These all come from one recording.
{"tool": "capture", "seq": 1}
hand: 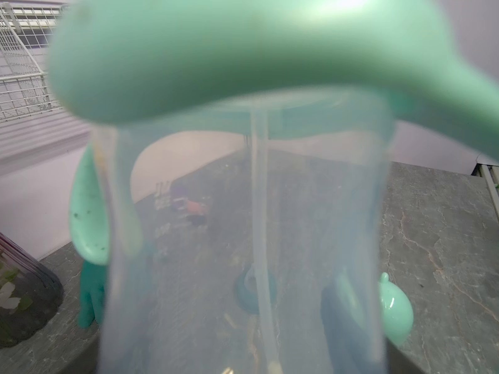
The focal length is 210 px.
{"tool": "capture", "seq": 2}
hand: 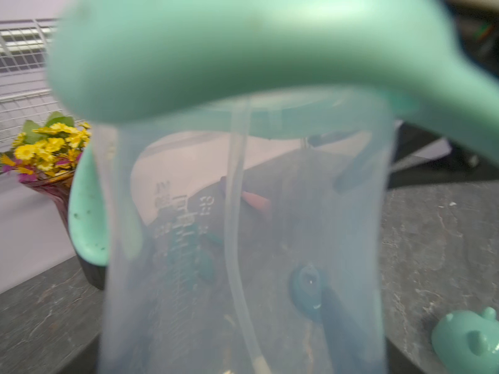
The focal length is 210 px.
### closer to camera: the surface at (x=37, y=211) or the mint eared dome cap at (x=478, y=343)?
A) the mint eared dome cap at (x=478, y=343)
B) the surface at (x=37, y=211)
A

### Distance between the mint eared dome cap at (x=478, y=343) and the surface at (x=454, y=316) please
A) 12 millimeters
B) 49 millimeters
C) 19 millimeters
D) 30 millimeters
D

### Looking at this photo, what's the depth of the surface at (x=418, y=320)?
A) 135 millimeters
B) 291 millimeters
B

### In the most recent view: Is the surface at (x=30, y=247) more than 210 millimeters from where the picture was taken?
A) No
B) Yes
B

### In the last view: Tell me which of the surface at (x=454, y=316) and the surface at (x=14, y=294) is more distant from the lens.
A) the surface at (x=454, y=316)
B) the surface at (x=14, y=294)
B

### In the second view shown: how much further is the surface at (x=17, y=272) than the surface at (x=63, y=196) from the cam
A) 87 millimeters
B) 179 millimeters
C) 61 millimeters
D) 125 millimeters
D

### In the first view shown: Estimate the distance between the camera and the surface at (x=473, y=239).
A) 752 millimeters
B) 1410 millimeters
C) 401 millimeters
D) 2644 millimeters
C

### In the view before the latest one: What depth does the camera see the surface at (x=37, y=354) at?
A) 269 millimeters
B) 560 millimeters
A

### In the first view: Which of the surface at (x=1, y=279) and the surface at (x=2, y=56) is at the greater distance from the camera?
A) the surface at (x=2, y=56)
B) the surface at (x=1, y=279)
A

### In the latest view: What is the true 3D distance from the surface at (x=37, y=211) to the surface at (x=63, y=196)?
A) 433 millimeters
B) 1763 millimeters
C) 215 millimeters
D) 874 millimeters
C

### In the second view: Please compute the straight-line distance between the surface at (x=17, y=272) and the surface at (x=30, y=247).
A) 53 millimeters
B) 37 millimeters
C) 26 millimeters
A

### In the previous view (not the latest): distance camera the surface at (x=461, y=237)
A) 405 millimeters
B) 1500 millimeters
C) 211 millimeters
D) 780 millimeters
A

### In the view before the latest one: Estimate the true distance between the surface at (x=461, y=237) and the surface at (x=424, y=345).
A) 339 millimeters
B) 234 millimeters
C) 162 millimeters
B

